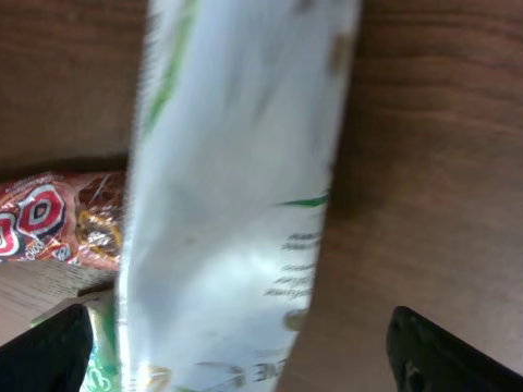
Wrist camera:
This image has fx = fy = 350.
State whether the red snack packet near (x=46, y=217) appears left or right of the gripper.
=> left
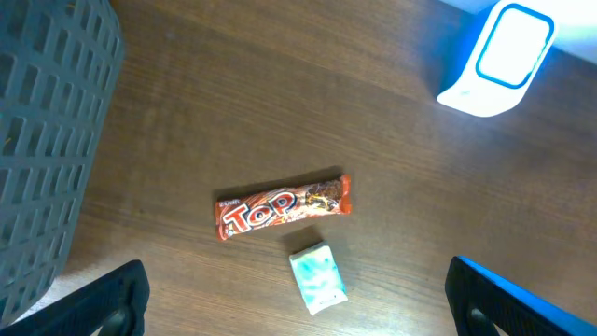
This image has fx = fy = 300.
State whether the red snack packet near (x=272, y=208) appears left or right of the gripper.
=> left
